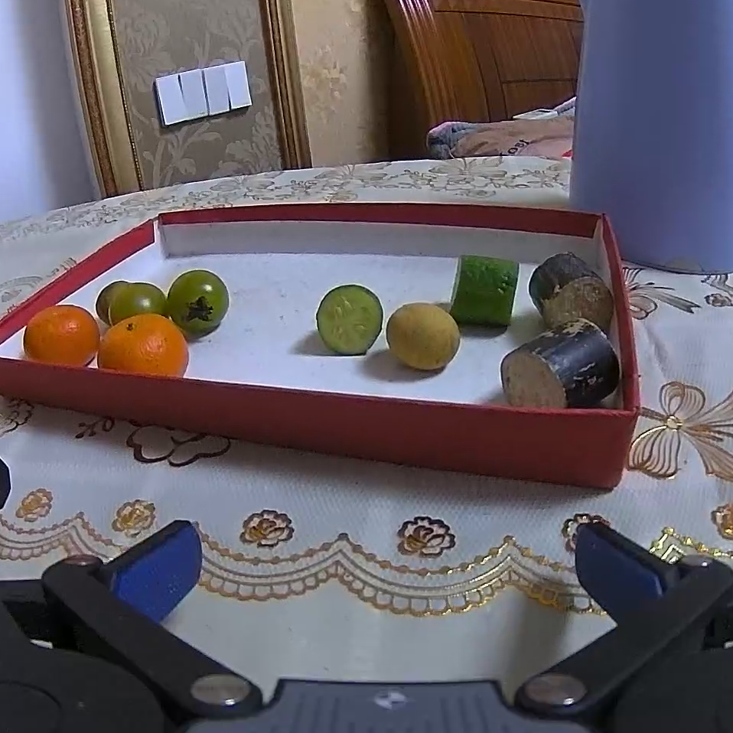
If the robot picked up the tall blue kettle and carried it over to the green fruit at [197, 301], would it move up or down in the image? Down.
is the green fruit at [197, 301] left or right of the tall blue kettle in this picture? Left.
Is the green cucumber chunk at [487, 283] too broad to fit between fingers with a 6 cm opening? No.
